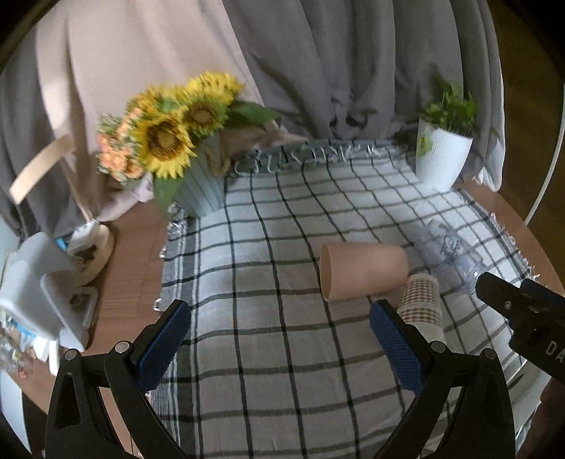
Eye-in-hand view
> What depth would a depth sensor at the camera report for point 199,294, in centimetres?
29.8 centimeters.
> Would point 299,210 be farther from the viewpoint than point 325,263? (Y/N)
Y.
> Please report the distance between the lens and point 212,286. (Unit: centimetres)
30.5 centimeters.
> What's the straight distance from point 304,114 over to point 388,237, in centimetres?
34.7 centimeters.
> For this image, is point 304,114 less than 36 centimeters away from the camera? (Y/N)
N.
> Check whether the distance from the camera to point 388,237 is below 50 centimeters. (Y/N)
Y.
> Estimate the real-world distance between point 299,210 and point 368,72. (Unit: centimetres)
35.2 centimeters.
